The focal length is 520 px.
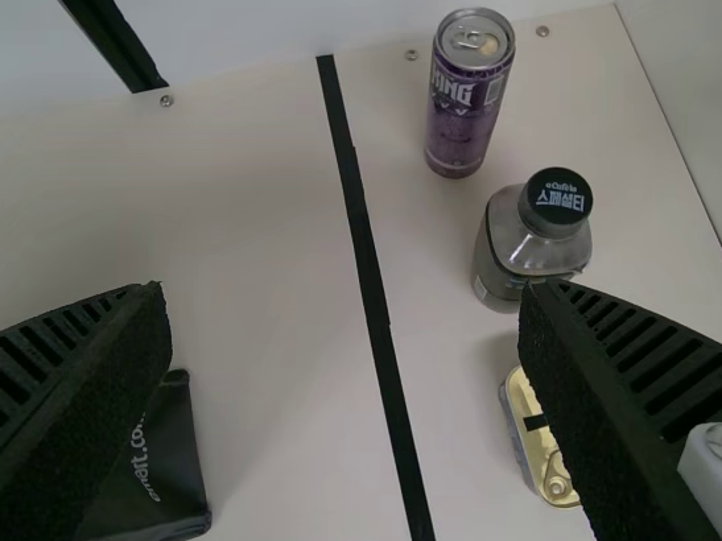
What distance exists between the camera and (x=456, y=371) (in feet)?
1.404

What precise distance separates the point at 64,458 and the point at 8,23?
1.656 feet

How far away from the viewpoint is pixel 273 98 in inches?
20.72

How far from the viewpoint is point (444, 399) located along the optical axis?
42.1cm

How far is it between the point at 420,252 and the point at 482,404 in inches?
5.50

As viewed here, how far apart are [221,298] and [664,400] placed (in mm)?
425

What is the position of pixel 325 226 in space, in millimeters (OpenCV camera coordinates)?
(-32, -41, 477)

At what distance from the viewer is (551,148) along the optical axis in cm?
48.6

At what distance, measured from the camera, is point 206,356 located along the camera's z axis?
44.8 centimetres

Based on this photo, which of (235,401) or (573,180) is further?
(235,401)

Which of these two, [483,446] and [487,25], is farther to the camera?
[483,446]

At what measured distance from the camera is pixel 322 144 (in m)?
0.505

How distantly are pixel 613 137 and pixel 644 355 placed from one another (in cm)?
47.0

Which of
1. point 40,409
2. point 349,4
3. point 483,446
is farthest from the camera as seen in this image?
point 349,4

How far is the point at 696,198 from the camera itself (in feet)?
1.506

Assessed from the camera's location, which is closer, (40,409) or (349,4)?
(40,409)

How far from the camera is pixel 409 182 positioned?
48.5cm

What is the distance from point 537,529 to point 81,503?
15.27 inches

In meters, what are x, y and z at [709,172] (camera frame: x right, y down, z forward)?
(0.310, -0.087, 0.444)

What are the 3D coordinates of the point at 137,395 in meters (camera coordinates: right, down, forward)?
(-0.042, 0.023, 0.099)

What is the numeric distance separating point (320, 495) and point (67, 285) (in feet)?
0.965

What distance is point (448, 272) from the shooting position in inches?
17.91

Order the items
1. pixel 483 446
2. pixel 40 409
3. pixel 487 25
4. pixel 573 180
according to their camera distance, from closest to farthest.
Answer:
pixel 40 409 → pixel 573 180 → pixel 487 25 → pixel 483 446
